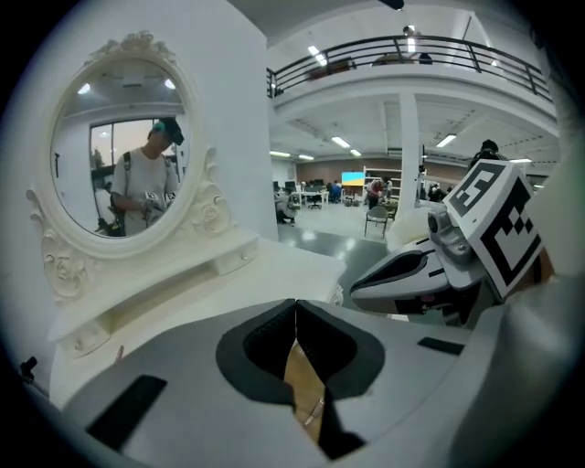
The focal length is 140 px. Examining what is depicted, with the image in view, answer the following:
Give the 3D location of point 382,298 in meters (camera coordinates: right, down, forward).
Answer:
(0.085, 0.063, 0.110)

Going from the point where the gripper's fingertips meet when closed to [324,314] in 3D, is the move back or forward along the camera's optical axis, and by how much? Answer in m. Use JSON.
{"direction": "back", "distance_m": 0.029}

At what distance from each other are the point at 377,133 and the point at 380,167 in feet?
5.795

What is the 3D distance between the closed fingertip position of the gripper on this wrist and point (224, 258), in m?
0.369

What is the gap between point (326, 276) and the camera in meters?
0.390

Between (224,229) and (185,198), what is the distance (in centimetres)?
18.3

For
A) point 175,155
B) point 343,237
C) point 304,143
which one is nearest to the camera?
point 175,155

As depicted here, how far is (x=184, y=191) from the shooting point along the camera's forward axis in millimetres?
355

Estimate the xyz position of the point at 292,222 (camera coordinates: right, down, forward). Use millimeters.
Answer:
(-39, -274, 3867)

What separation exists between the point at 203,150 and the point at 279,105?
2932 mm

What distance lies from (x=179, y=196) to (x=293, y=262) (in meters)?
0.434

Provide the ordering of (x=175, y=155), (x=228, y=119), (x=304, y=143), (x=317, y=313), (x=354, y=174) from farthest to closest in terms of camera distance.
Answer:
(x=354, y=174) → (x=304, y=143) → (x=228, y=119) → (x=175, y=155) → (x=317, y=313)

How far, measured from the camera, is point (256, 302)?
31.0cm

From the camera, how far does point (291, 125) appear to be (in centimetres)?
275.3

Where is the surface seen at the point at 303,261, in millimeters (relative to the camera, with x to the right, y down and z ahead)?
(37, 104, 473)

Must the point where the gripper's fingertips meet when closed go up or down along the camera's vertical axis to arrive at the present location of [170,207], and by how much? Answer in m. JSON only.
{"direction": "up", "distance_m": 0.130}

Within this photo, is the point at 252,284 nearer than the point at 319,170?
Yes

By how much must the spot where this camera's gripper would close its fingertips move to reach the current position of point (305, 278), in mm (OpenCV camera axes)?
(28, 82, 280)

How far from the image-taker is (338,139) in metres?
3.488

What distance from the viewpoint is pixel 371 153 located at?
451.6 cm

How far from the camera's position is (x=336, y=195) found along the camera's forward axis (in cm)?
516.5

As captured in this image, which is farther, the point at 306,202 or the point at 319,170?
the point at 306,202

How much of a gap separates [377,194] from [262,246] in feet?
13.417

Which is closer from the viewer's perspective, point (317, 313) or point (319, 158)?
point (317, 313)

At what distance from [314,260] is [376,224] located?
3.693m

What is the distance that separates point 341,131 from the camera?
10.814ft

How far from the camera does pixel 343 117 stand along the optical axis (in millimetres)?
2526
